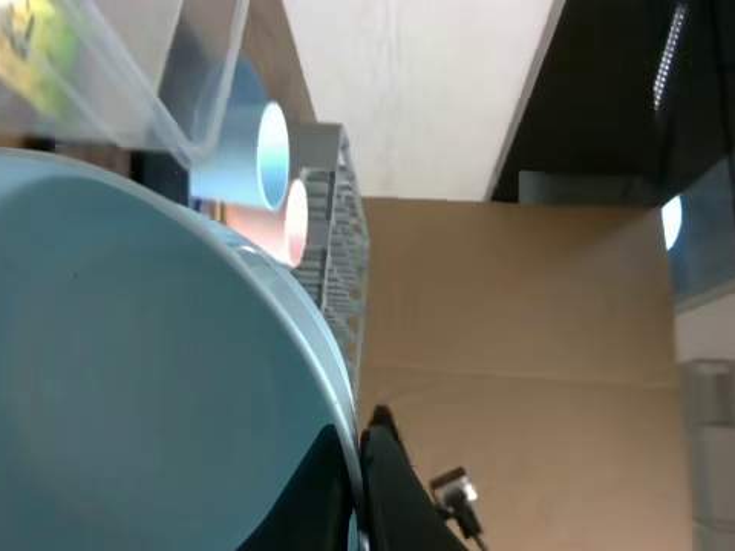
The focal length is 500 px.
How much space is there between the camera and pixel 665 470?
3.351 ft

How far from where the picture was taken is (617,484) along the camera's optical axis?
1.02 metres

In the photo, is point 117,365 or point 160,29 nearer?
point 117,365

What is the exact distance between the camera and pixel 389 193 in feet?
3.88

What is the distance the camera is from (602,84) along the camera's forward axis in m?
1.38

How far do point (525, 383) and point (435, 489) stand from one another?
25.17 inches

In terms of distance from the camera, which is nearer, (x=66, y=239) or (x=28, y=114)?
(x=66, y=239)

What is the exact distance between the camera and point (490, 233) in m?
1.17

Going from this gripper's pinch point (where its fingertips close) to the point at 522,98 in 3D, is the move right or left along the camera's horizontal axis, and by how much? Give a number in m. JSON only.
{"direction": "right", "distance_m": 0.256}

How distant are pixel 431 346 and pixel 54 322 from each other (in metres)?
1.02

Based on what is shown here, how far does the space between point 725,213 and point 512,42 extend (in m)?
1.98

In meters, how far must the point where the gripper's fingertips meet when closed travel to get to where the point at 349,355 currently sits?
0.93

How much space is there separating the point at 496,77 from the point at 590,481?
2.663 feet

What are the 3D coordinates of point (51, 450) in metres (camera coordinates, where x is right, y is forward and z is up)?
(-0.088, 0.134, -0.049)

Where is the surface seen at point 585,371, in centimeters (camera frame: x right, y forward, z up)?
(46.7, 107.7, -20.5)

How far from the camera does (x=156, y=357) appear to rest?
0.13 meters

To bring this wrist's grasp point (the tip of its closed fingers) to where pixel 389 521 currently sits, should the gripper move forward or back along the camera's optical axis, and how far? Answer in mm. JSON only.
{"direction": "back", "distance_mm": 34}

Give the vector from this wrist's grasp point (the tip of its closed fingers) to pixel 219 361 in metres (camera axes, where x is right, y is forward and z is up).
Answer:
(-0.034, 0.033, 0.011)

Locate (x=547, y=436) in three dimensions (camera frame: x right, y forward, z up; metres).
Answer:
(0.377, 1.051, -0.339)

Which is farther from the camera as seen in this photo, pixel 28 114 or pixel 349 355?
pixel 349 355

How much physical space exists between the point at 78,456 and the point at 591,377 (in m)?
1.10

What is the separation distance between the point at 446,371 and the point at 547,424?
0.23 meters

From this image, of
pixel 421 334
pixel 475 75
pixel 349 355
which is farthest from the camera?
pixel 421 334

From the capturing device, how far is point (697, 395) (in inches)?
91.34

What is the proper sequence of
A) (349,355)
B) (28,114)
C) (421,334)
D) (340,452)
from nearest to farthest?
(340,452)
(28,114)
(349,355)
(421,334)

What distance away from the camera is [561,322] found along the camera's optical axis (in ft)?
3.63

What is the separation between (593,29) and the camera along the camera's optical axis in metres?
1.22
